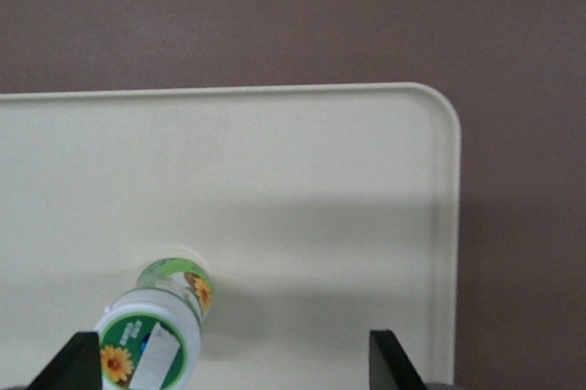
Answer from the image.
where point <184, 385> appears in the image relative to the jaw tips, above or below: below
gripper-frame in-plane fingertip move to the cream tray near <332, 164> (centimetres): 5.3 to the right and 4.2 up
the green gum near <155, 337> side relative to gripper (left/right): left
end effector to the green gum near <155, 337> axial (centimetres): 7.1
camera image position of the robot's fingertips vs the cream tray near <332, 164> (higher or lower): lower
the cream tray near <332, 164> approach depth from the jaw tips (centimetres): 15.5
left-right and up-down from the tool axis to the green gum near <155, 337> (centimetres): 4.6 to the left and 3.7 down
